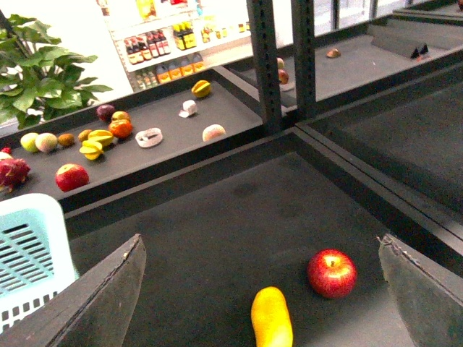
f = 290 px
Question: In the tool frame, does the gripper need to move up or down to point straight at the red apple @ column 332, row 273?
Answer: down

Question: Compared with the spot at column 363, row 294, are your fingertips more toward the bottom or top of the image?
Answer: top

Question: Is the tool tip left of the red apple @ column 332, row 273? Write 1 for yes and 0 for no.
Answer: 1

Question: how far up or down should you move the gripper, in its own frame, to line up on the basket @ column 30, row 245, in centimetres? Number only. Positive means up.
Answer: -21.3

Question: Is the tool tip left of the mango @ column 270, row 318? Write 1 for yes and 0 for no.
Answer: 1

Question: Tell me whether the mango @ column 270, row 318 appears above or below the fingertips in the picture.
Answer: below

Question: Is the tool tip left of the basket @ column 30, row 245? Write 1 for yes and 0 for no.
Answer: 0

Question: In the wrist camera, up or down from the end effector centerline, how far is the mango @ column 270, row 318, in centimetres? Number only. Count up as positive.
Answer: -34.5

